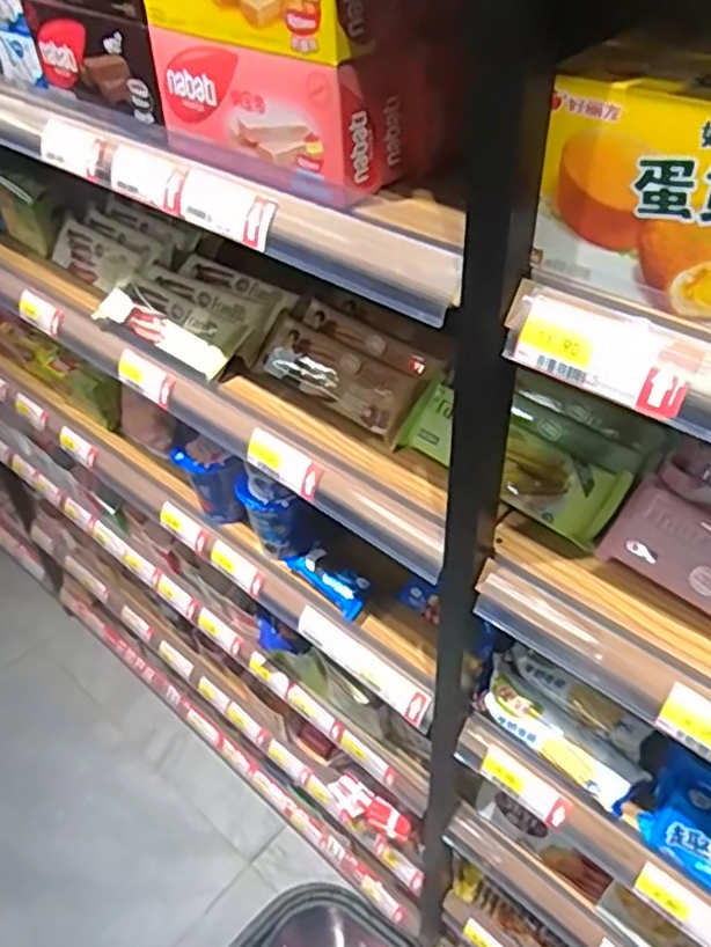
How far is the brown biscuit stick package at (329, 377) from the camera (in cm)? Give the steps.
Endpoints: (267, 335), (409, 411)
True size ≈ 16.2 cm
Apparent size = √((409 − 267)² + (411 − 335)²) = 161 px
Focal length ≈ 750 px
Distance from the camera = focal length × true size ÷ apparent size = 750 × 16.2 ÷ 161 = 75.5 cm
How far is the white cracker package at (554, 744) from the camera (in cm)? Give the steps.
Endpoints: (489, 680), (629, 797)
True size ≈ 17.6 cm
Apparent size = √((629 − 489)² + (797 − 680)²) = 182 px
Distance from the camera = focal length × true size ÷ apparent size = 750 × 17.6 ÷ 182 = 72.5 cm
